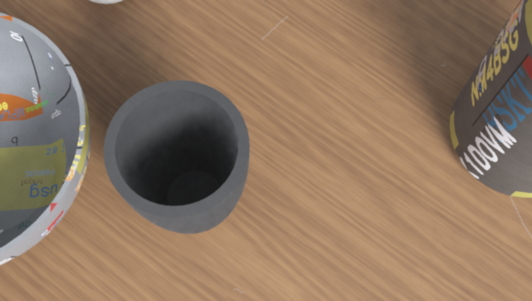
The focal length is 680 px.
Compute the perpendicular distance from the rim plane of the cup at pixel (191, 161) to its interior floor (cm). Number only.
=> 6.9
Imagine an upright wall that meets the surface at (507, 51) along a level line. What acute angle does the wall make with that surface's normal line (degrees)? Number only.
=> 90
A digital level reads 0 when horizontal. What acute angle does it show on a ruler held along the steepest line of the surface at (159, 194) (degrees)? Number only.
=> 75
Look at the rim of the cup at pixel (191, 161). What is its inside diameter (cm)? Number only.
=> 4.6
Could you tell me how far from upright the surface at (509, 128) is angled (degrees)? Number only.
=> 0
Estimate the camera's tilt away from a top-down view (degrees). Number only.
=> 20
